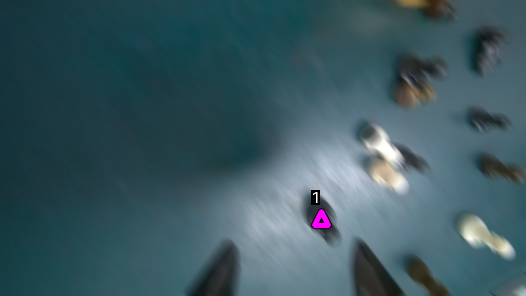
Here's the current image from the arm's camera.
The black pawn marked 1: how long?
around 34 mm

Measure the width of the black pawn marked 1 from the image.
About 19 mm.

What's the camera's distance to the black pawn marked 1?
156 mm.

